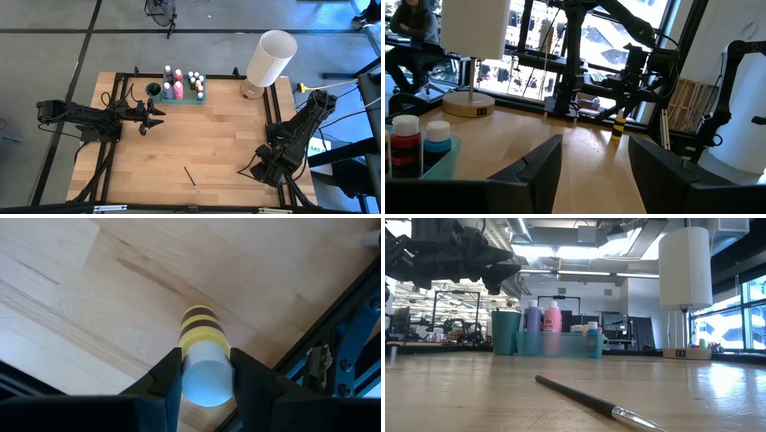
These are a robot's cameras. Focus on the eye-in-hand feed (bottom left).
[request] Could you estimate how far the yellow-and-black striped bottle at <204, 339> is from the camera? I need it in centimeters.
[reply] Somewhere near 10.5 centimeters.
[request] What is the distance between the camera and the point at <171, 313>? I need it in centimeters.
[reply] Roughly 18.5 centimeters from the viewpoint.
[request] From the camera, how far is the point at <96, 292>? I need it in centimeters.
[reply] Its depth is about 18.2 centimeters.
[request] Between the yellow-and-black striped bottle at <204, 339> and the point at <171, 313>, how far is it? I need it in centimeters.
[reply] They're about 8.5 centimeters apart.
[request] is the camera less than 28 centimeters away from the point at <208, 262>
[reply] Yep.
[request] Distance of the point at <163, 370> from the lens? I need it in centimeters.
[reply] Close to 7.6 centimeters.
[request] Give the 3D distance separating the point at <348, 350> and the point at <208, 262>. I need it in centimeters.
[reply] Around 12.7 centimeters.
